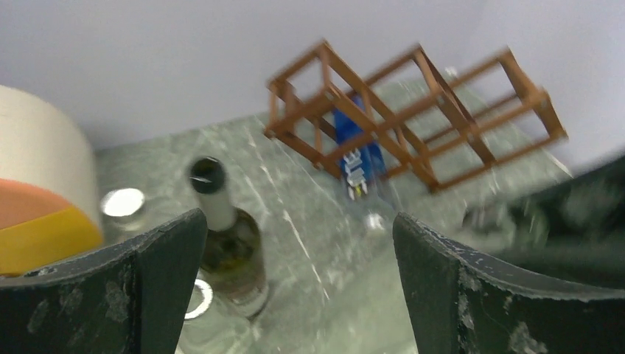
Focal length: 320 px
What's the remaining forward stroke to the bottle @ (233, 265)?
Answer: Approx. 50 mm
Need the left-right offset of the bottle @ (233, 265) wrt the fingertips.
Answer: 71 mm to the left
